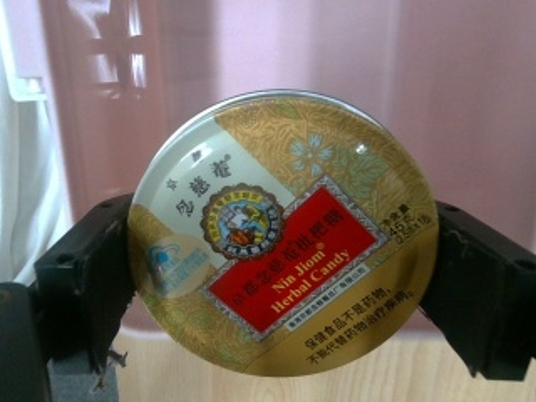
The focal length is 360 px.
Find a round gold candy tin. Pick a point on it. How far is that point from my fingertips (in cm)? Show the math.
Where the fingertips would meet: at (264, 228), depth: about 11.2 cm
Round gold candy tin: at (283, 223), depth: about 8.0 cm
Ahead = object depth - fingertip depth = 8.0 - 11.2 = -3.2 cm
Right of the fingertips: about 0.2 cm
Down from the fingertips: about -0.3 cm
Distance = sqrt(ahead^2 + right^2 + down^2) = sqrt((-3.2)^2 + 0.2^2 + (-0.3)^2) = 3.2 cm
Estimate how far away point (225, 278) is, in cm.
8.5
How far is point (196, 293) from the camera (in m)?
0.087
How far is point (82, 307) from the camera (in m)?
0.068
